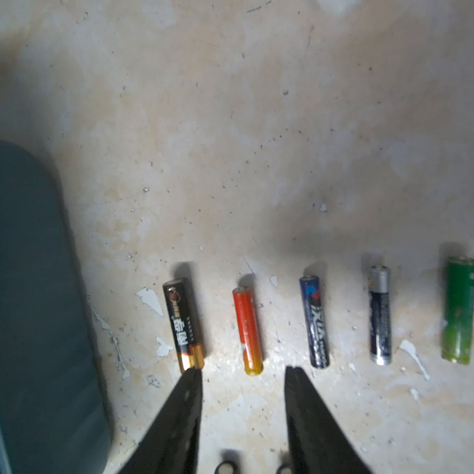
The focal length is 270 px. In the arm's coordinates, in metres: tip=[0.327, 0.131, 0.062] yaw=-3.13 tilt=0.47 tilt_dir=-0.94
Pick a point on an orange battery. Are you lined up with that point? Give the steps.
Orange battery: pixel (243, 293)
Going straight down, the gripper lands at: (268, 324)
Gap right in the image ≈ -0.012 m
Gap up in the image ≈ 0.017 m
Image right, in the arm's axes = (cos(yaw), sin(yaw)) = (cos(-3.13), sin(-3.13)) = (-1.000, -0.012)
Image up, in the arm's axes = (-sin(yaw), cos(yaw)) = (0.012, -1.000)
Move = gap right × image right + gap up × image up = -0.012 × (-1.000, -0.012) + 0.017 × (0.012, -1.000) = (0.012, -0.017) m
Goal = tip + move = (0.327, 0.131) + (0.012, -0.017) = (0.339, 0.114) m
Distance to move = √(0.012² + (-0.017)²) = 0.021 m
Lined up (within 0.02 m)? 0.021 ≥ 0.02, so no
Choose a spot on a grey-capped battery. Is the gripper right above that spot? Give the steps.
Grey-capped battery: pixel (380, 328)
Going straight down, the gripper lands at: (268, 324)
Gap right in the image ≈ 0.053 m
Gap up in the image ≈ 0.007 m
Image right, in the arm's axes = (cos(yaw), sin(yaw)) = (cos(-3.13), sin(-3.13)) = (-1.000, -0.012)
Image up, in the arm's axes = (-sin(yaw), cos(yaw)) = (0.012, -1.000)
Move = gap right × image right + gap up × image up = 0.053 × (-1.000, -0.012) + 0.007 × (0.012, -1.000) = (-0.053, -0.008) m
Goal = tip + move = (0.327, 0.131) + (-0.053, -0.008) = (0.274, 0.123) m
Distance to move = √((-0.053)² + (-0.008)²) = 0.054 m
Lined up (within 0.02 m)? 0.054 ≥ 0.02, so no
